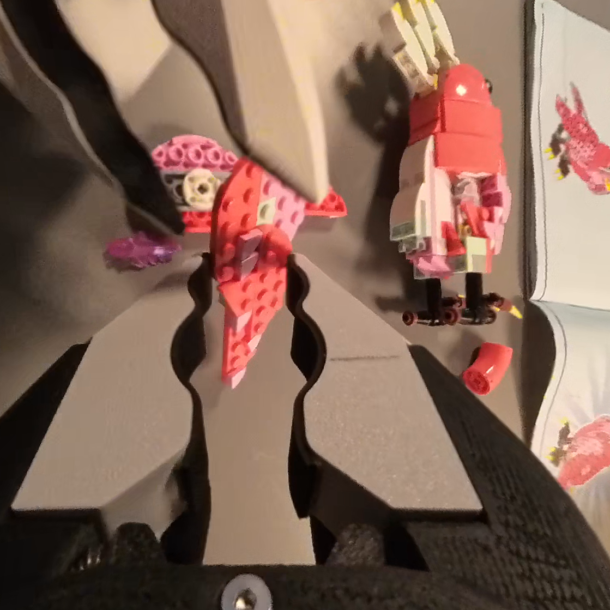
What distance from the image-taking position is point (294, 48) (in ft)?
0.281

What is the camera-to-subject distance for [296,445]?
0.246 feet

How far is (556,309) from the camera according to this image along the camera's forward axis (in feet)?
0.919

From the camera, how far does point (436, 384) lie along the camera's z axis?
89mm

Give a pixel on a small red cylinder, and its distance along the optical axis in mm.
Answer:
(489,366), 243 mm

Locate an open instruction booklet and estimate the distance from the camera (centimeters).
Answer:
(594, 227), 30.9 centimeters

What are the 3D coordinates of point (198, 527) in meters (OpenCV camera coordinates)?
(-0.045, 0.092, 0.177)

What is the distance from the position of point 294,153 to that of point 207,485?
5.53 inches

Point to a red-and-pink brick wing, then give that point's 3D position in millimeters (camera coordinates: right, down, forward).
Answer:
[251, 272], at (-18, -10, 138)

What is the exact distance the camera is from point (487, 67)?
0.910ft

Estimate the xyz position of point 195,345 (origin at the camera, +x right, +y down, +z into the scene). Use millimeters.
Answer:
(-27, 10, 103)

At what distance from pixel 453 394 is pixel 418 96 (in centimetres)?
18.9

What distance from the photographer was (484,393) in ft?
0.797

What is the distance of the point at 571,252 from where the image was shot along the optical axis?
0.970ft

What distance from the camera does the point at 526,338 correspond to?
0.279 m
